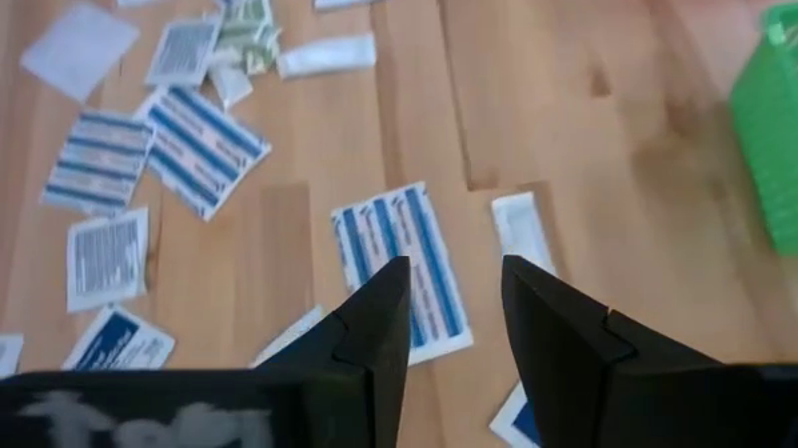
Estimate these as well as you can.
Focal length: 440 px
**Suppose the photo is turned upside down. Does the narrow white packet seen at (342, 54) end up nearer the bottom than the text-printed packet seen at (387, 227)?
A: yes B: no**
A

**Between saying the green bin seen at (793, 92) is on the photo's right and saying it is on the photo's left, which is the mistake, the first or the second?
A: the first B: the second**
B

